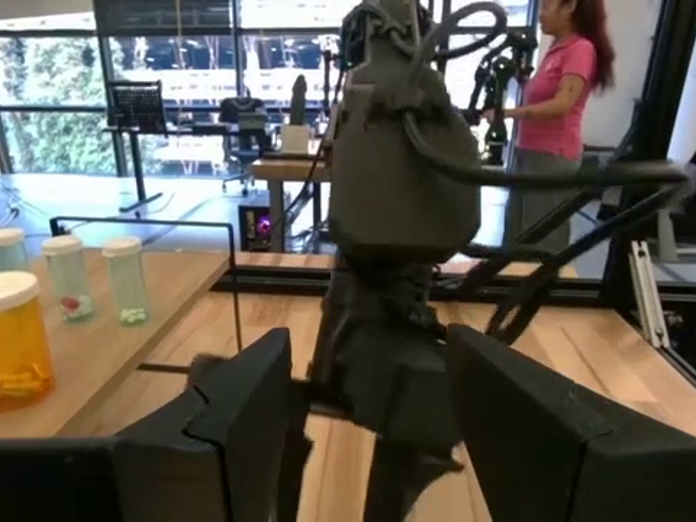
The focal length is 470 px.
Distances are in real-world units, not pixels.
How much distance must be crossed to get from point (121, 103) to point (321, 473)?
154.51 inches

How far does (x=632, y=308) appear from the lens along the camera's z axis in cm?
70.5

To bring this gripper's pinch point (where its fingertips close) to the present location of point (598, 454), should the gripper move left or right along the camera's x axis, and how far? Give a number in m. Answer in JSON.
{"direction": "right", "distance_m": 0.025}

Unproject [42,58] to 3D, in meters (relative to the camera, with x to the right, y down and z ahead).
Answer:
(-2.564, -1.699, 3.788)

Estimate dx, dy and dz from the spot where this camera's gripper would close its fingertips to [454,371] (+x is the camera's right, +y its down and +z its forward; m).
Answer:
(0.018, 0.003, -0.009)

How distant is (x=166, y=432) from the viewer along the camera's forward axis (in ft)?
0.193

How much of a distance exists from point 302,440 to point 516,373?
171 millimetres

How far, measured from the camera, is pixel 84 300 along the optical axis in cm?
34.2

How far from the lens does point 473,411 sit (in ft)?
0.297

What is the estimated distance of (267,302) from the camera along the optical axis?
0.719m

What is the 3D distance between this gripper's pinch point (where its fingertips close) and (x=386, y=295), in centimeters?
12.0

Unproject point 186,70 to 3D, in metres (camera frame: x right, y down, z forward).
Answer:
(-1.318, -1.549, 3.748)

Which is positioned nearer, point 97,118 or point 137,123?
point 137,123

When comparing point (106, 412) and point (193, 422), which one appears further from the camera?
point (106, 412)

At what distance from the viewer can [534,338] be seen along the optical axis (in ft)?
2.092

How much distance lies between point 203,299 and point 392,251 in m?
0.581

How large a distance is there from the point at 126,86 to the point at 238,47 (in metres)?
0.928

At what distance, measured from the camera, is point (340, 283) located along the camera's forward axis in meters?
0.245

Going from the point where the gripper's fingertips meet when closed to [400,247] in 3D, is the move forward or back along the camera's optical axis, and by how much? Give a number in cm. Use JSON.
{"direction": "forward", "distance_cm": 8.1}

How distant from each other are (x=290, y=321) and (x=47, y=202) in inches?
153.47

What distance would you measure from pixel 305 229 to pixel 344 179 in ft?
9.150

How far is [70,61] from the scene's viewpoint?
3.788 meters

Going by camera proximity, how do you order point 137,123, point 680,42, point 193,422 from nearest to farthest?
point 193,422, point 680,42, point 137,123

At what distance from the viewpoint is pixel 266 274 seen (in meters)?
0.783

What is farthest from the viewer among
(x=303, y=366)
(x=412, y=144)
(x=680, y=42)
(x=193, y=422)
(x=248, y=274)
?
(x=248, y=274)

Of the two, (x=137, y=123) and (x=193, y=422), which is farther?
(x=137, y=123)

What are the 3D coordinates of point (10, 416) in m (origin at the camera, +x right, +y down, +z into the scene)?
(-0.181, 0.084, 0.240)
